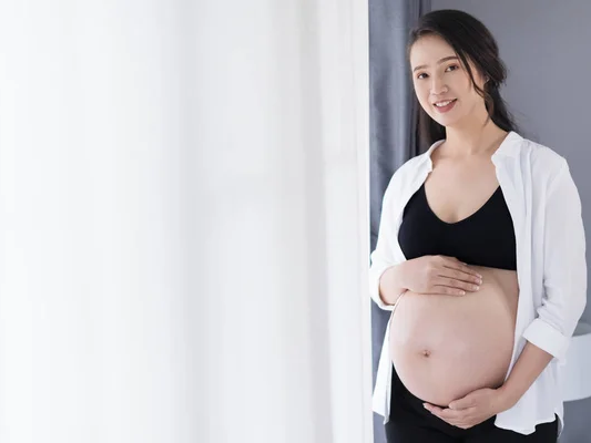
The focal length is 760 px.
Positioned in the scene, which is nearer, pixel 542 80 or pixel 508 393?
pixel 508 393

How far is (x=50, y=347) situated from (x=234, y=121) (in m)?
0.39

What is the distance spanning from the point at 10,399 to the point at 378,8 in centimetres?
167

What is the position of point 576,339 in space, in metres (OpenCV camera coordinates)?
(0.76, 0.32, 2.04)

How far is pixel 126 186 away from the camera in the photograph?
0.78m

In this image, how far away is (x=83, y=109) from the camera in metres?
0.72

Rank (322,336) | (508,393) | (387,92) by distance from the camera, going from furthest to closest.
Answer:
(387,92) > (508,393) > (322,336)

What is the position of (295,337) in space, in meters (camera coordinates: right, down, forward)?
(0.00, 0.17, 1.12)

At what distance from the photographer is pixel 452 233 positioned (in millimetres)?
1559

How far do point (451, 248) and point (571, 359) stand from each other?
721mm

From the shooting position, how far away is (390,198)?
1765 millimetres

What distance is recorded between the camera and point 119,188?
0.77m

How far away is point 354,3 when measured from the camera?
1.25 m

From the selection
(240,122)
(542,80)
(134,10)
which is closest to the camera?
(134,10)

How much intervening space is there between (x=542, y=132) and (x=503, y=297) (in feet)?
3.66

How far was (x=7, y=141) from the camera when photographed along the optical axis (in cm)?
65

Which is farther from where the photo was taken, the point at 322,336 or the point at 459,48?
the point at 459,48

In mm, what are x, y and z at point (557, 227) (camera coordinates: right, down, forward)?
(507, 12, 1469)

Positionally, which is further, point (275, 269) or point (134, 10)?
point (275, 269)

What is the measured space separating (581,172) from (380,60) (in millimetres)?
805

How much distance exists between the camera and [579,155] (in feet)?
7.91

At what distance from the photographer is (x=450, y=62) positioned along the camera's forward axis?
159 centimetres

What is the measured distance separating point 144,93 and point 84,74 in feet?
0.31
